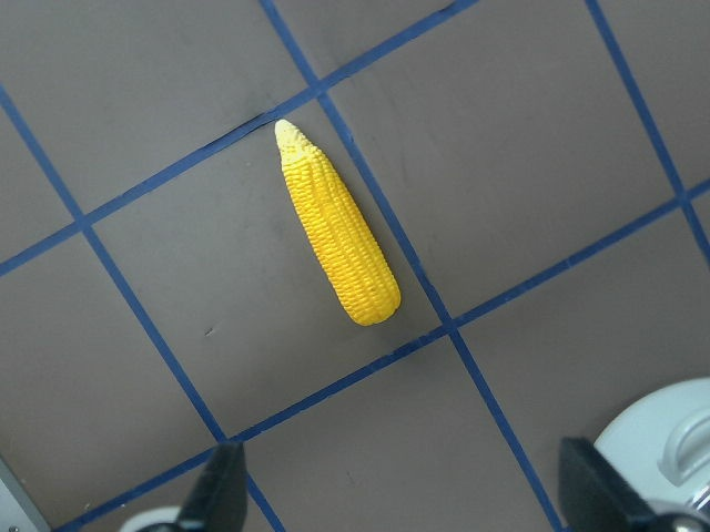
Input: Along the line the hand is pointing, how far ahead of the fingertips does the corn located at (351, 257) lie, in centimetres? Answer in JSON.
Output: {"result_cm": 25.8}
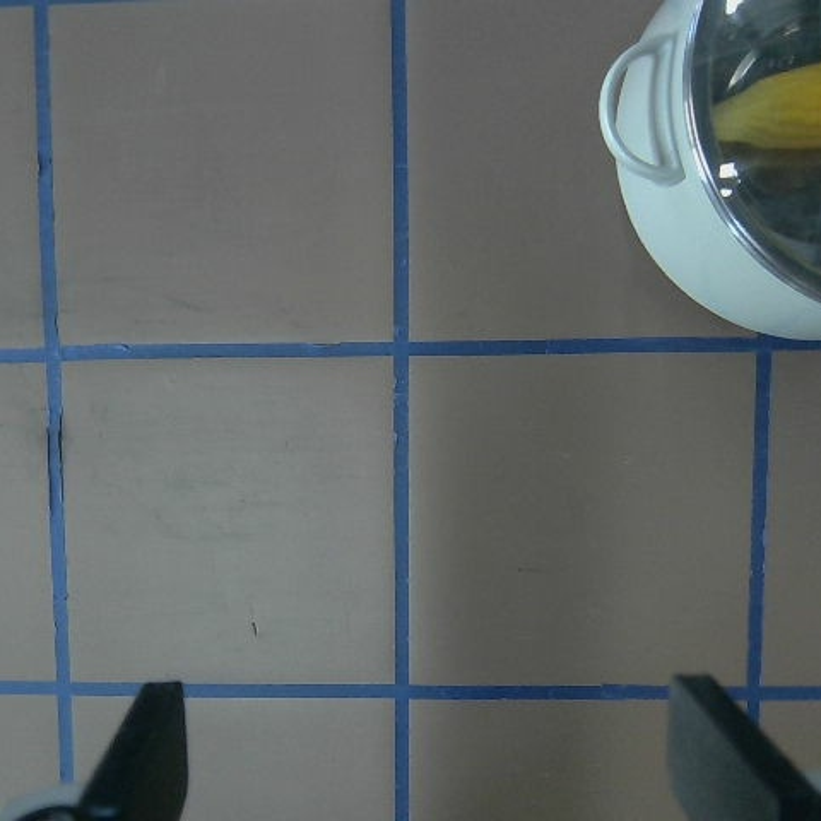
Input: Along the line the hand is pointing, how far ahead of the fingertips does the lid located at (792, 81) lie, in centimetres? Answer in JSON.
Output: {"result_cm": 29.1}
